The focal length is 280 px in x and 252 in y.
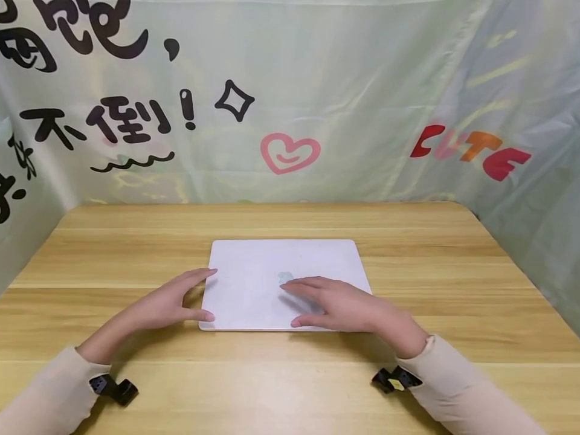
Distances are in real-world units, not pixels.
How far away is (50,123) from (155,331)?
481mm

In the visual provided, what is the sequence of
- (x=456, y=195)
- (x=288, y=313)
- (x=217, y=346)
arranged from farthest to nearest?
(x=456, y=195) > (x=288, y=313) > (x=217, y=346)

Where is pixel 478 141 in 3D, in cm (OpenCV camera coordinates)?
(38.5, -17.4, 62.9)

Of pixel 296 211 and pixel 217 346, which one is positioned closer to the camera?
pixel 217 346

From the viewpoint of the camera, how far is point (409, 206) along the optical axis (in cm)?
73.6

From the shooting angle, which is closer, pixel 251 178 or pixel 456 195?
pixel 251 178

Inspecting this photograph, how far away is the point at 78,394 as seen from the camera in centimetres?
31.6

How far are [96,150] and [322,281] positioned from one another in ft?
1.765

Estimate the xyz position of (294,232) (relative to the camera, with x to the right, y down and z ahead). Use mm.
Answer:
(9, 37, 633)

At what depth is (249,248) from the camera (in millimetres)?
581

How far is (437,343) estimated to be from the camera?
37.1cm

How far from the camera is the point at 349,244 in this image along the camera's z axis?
616mm

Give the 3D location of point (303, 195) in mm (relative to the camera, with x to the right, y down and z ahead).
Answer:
(32, -60, 708)

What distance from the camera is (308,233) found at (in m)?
0.633

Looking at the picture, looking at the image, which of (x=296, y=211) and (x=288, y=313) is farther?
(x=296, y=211)

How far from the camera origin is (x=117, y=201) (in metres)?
0.680

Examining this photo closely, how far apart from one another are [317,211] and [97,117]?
1.693 feet

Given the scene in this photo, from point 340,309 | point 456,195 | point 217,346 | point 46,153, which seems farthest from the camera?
point 456,195

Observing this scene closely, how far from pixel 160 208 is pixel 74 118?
280 millimetres

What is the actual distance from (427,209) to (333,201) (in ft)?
0.739

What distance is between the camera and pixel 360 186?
27.58 inches

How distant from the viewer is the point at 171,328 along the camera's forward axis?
1.510ft

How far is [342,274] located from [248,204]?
0.997 ft
